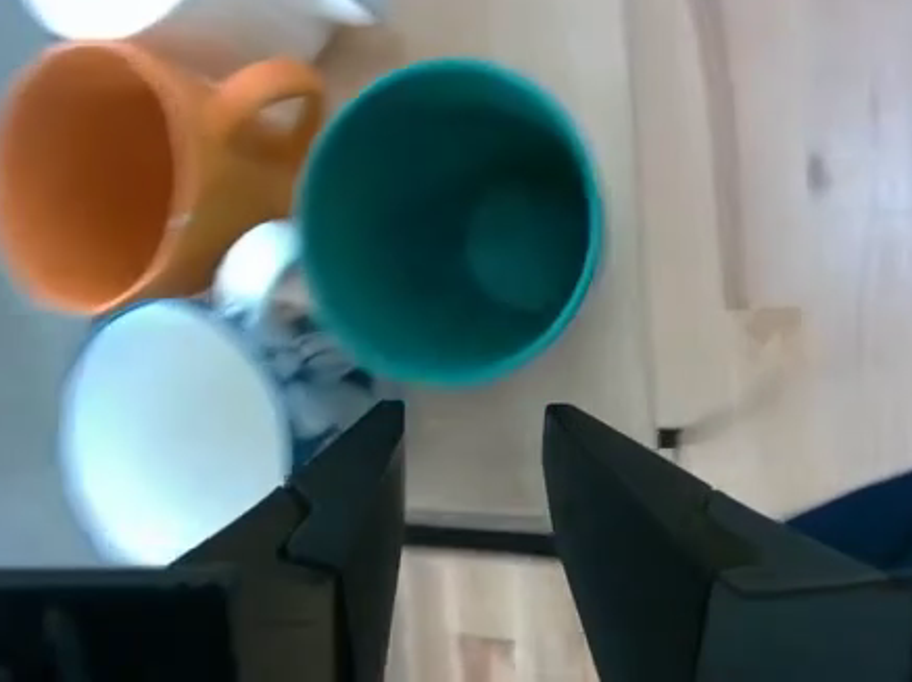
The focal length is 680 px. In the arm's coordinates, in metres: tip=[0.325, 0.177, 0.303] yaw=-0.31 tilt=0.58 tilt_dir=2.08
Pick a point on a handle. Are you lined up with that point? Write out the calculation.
Handle: pixel (276, 80)
Going straight down, the gripper lands at: (626, 375)
Offset right in the picture: about -0.088 m
Offset up in the picture: about 0.095 m
Picture right, in the arm's axes = (cos(yaw), sin(yaw)) = (cos(-0.31), sin(-0.31)) = (0.952, -0.305)
Picture up, in the arm's axes = (-sin(yaw), cos(yaw)) = (0.305, 0.952)
Move = offset right * picture right + offset up * picture up = -0.088 * (0.952, -0.305) + 0.095 * (0.305, 0.952) = (-0.055, 0.117) m
Target = tip + move = (0.325, 0.177) + (-0.055, 0.117) = (0.270, 0.294) m
Distance to move = sqrt((-0.055)^2 + 0.117^2) = 0.129 m
Lined up (within 0.02 m)? 0.129 >= 0.02, so no
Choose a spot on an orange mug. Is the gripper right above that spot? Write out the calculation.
Orange mug: pixel (142, 161)
Going straight down, the gripper lands at: (626, 375)
Offset right in the picture: about -0.158 m
Offset up in the picture: about 0.081 m
Picture right, in the arm's axes = (cos(yaw), sin(yaw)) = (cos(-0.31), sin(-0.31)) = (0.952, -0.305)
Picture up, in the arm's axes = (-sin(yaw), cos(yaw)) = (0.305, 0.952)
Move = offset right * picture right + offset up * picture up = -0.158 * (0.952, -0.305) + 0.081 * (0.305, 0.952) = (-0.126, 0.125) m
Target = tip + move = (0.325, 0.177) + (-0.126, 0.125) = (0.199, 0.302) m
Distance to move = sqrt((-0.126)^2 + 0.125^2) = 0.177 m
Lined up (within 0.02 m)? 0.177 >= 0.02, so no
